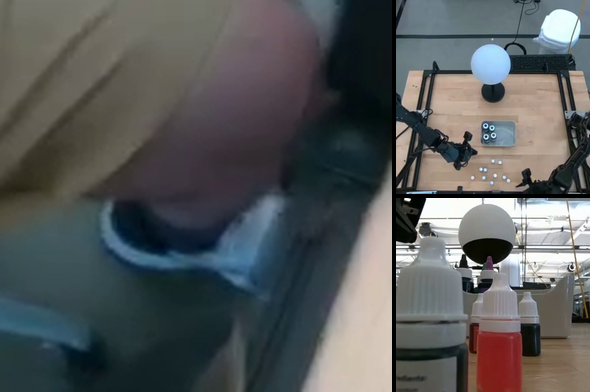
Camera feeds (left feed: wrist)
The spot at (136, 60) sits 52 centimetres from the camera.
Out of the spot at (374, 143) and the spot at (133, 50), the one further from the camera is the spot at (133, 50).
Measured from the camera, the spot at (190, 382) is 8 centimetres away.
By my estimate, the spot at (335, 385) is 18 centimetres from the camera.
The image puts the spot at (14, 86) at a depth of 50 centimetres.
